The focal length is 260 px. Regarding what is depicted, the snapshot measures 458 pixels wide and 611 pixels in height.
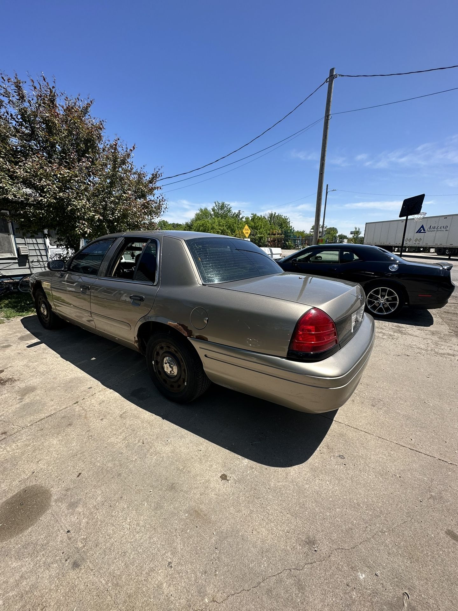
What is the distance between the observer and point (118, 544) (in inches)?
54.8

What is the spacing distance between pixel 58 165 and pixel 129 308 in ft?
16.6

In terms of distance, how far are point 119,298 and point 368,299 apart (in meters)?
4.80

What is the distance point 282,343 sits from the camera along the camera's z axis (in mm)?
1770

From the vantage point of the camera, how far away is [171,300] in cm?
231

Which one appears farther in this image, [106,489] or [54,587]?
[106,489]

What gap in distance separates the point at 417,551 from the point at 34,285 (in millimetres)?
5619

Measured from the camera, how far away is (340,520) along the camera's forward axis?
4.96 ft

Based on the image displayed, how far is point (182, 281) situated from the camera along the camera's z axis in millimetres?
2342

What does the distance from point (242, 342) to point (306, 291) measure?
2.24ft

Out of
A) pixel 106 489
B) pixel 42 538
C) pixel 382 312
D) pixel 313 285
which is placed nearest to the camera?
pixel 42 538

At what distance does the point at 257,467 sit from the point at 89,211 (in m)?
5.86

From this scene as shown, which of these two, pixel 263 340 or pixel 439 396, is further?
pixel 439 396

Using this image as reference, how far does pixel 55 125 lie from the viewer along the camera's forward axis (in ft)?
18.9

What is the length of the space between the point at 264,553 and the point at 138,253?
9.23ft

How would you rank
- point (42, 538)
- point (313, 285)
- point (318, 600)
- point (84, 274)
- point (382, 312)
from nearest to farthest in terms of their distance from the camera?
point (318, 600) < point (42, 538) < point (313, 285) < point (84, 274) < point (382, 312)

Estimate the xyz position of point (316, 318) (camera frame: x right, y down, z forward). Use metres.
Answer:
(0.60, 0.09, 1.76)

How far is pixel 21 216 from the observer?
5.43 metres

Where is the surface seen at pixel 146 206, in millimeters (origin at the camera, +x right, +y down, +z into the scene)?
(-2285, -2751, 7168)

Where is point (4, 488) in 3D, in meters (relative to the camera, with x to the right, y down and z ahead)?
(-1.47, 1.20, 1.70)

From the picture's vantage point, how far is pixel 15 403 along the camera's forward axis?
2.60m

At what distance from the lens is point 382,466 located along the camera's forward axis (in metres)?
1.88
